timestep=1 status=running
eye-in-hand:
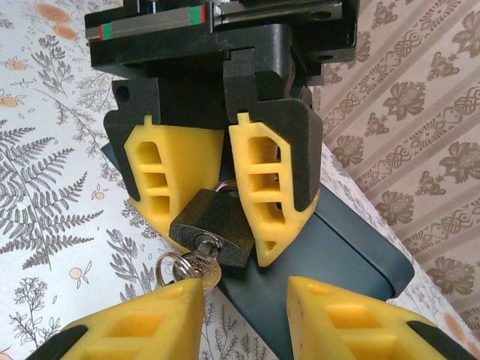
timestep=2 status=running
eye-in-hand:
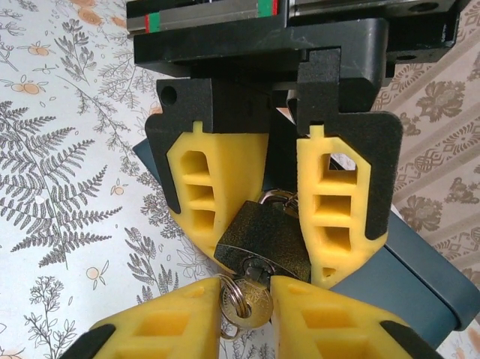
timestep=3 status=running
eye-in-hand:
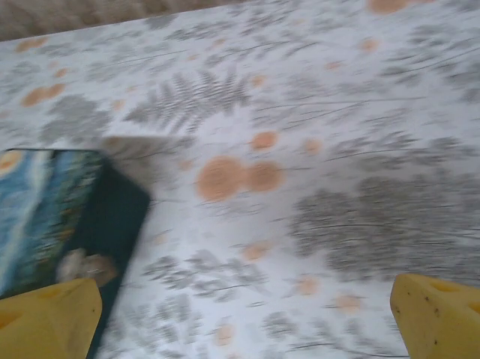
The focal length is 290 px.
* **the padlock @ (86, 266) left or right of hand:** Left.
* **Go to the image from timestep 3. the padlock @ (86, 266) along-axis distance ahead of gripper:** 0.10 meters.
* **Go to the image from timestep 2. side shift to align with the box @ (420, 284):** 0.07 meters right.
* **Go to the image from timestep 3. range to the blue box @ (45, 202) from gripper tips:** 0.20 meters.
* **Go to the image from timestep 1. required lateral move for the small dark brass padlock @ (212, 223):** Left.
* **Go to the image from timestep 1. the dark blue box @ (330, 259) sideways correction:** 0.04 meters right.
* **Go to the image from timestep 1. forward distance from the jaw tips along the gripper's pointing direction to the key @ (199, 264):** 0.02 meters.
